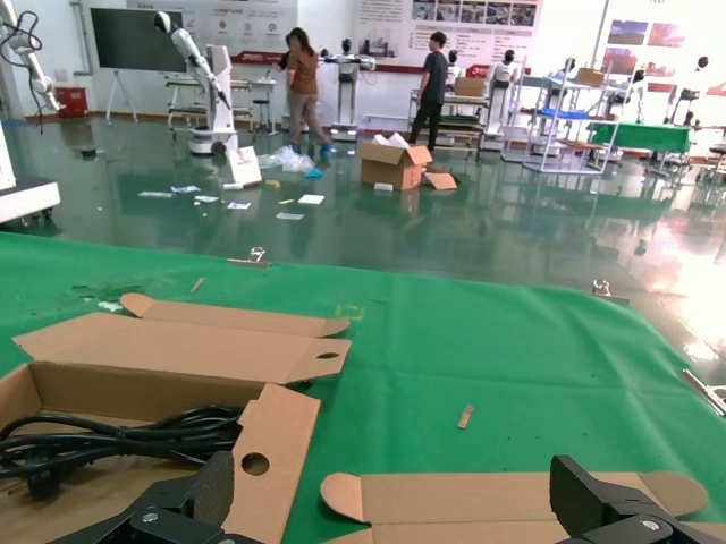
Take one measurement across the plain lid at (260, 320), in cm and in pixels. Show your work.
Actual size ≈ 29.2 cm
Opposite edges: (123, 304), (343, 330)
Apparent size = √((343 - 123)² + (330 - 304)²) = 222 px
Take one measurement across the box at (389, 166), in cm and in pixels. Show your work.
Actual size ≈ 56.6 cm
Opposite edges: (362, 164), (421, 169)
Apparent size = √((421 - 362)² + (169 - 164)²) = 59 px
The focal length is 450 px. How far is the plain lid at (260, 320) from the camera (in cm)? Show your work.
Distance from the camera = focal length × actual size / apparent size = 450 × 29.2 / 222 = 59.2 cm
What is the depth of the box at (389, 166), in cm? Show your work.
Distance from the camera = focal length × actual size / apparent size = 450 × 56.6 / 59 = 431.7 cm
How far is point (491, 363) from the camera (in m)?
0.53
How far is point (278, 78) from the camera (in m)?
5.57
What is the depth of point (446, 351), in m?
0.55
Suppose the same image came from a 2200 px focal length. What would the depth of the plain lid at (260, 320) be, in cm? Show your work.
Distance from the camera = focal length × actual size / apparent size = 2200 × 29.2 / 222 = 289.4 cm
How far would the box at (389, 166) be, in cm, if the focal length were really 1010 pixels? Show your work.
Distance from the camera = focal length × actual size / apparent size = 1010 × 56.6 / 59 = 968.9 cm
